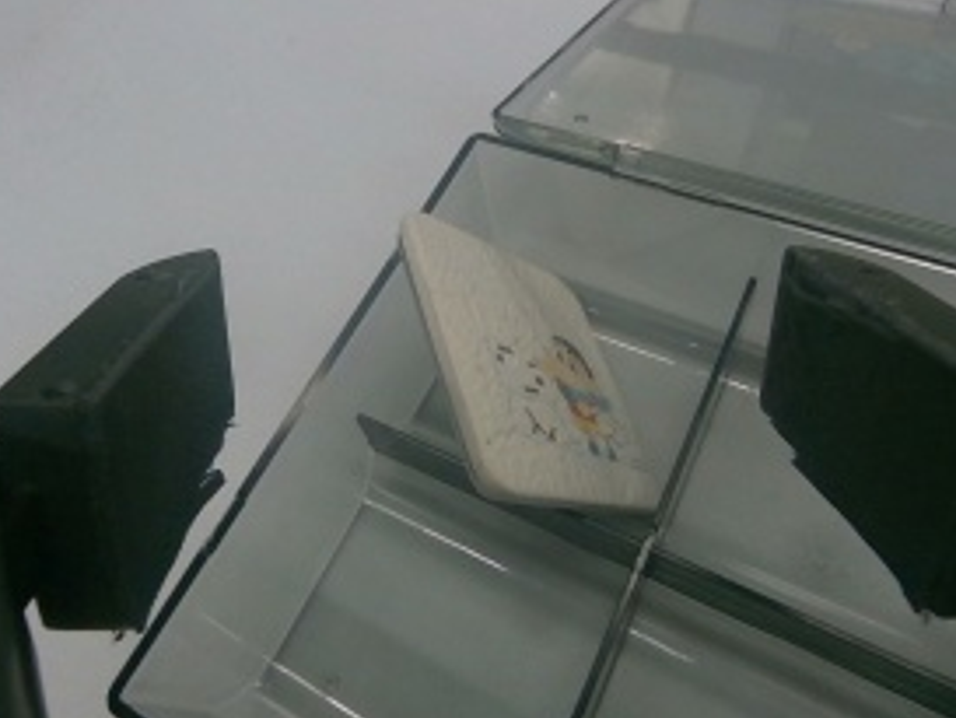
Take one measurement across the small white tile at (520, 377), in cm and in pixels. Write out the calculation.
Physical size ≈ 5.8 cm
Opposite edges: (450, 224), (580, 507)
Apparent size = √((580 - 450)² + (507 - 224)²) = 311 px
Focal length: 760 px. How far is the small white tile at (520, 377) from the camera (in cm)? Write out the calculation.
Depth = focal length · physical size / apparent size = 760 · 5.8 / 311 = 14.2 cm
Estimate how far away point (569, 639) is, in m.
0.145
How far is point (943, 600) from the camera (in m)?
0.074
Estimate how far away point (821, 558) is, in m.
0.144
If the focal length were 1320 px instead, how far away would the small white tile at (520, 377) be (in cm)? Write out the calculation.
Depth = focal length · physical size / apparent size = 1320 · 5.8 / 311 = 24.6 cm
